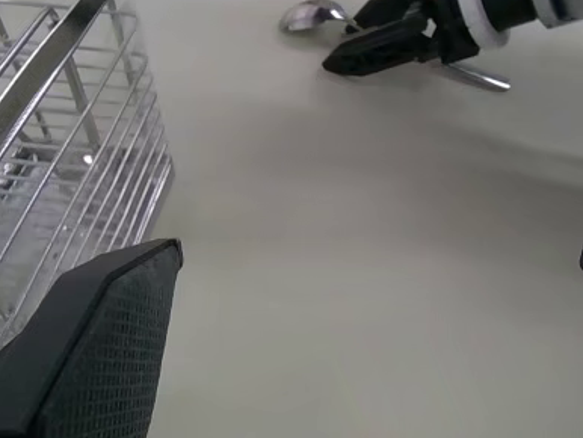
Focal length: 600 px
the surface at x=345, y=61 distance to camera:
15.9 inches
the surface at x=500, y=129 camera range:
15.2 inches
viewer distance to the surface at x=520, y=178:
14.1 inches
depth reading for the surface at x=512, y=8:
13.0 inches
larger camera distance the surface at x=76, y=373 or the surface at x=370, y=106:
the surface at x=370, y=106
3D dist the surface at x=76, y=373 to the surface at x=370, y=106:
14.1 inches
